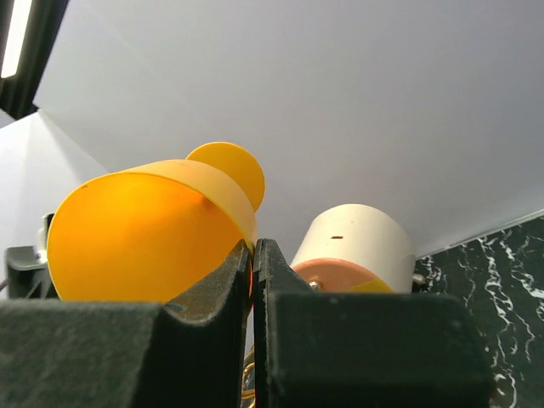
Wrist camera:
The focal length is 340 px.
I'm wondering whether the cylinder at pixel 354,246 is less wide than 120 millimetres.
No.
